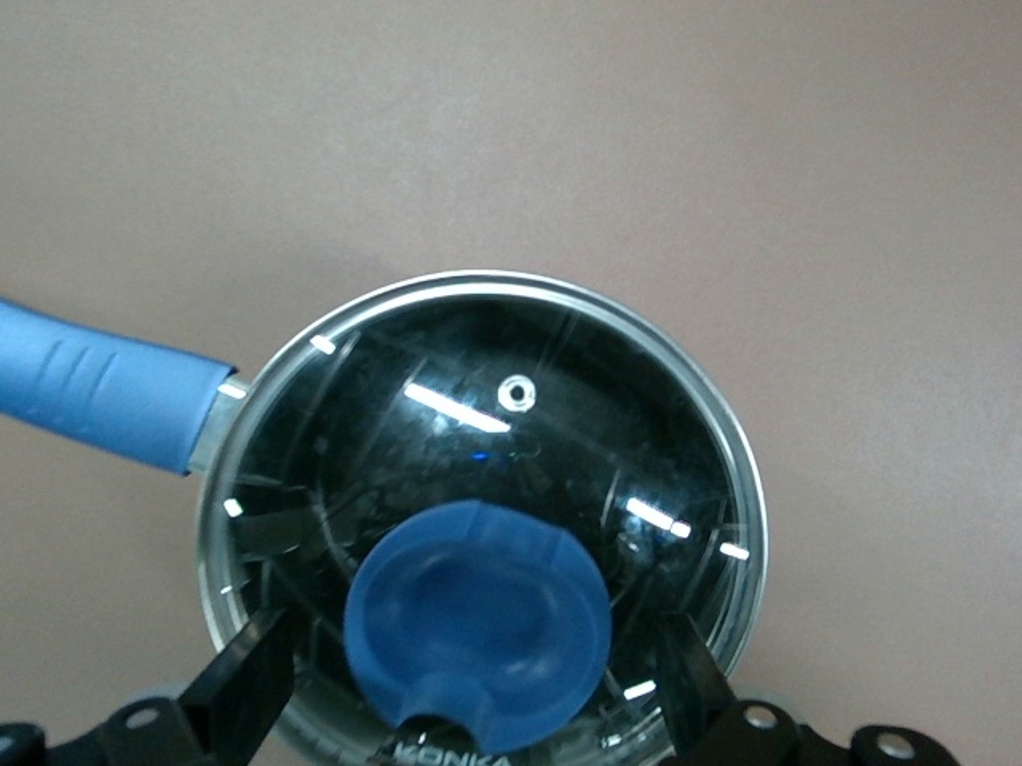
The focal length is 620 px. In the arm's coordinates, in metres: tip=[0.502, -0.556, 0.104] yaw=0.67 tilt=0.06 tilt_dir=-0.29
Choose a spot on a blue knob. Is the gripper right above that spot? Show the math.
Blue knob: pixel (479, 623)
Spot straight below the gripper: (477, 623)
Offset right in the picture ≈ 0.001 m
Offset up in the picture ≈ 0.008 m
Picture right, in the arm's axes = (cos(yaw), sin(yaw)) = (cos(0.67), sin(0.67)) = (0.784, 0.621)
Picture up, in the arm's axes = (-sin(yaw), cos(yaw)) = (-0.621, 0.784)
Move = offset right × picture right + offset up × picture up = 0.001 × (0.784, 0.621) + 0.008 × (-0.621, 0.784) = (-0.004, 0.007) m
Goal = tip + move = (0.502, -0.556) + (-0.004, 0.007) = (0.498, -0.549) m
Distance to move = √((-0.004)² + 0.007²) = 0.008 m
Lined up (within 0.02 m)? 0.008 < 0.02, so yes
